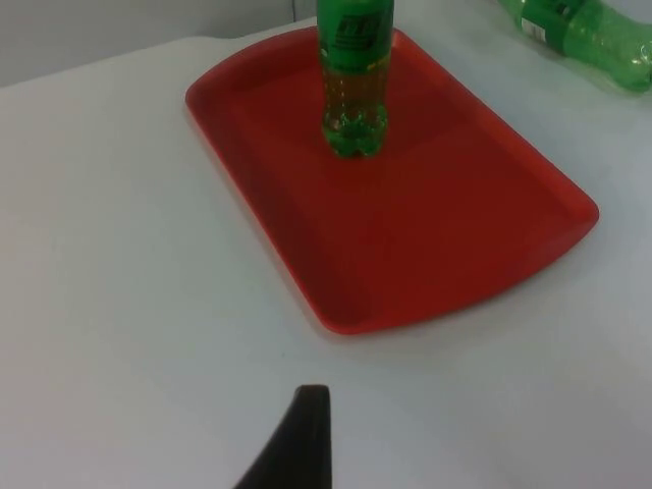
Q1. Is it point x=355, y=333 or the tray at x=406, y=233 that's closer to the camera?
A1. point x=355, y=333

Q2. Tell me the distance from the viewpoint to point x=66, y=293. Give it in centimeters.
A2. 49.2 centimeters

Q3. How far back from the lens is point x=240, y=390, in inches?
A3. 17.1 inches

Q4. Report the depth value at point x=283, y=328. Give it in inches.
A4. 18.3 inches

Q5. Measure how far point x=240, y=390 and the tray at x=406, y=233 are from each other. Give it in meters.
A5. 0.190 meters

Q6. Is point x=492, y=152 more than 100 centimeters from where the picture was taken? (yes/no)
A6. no

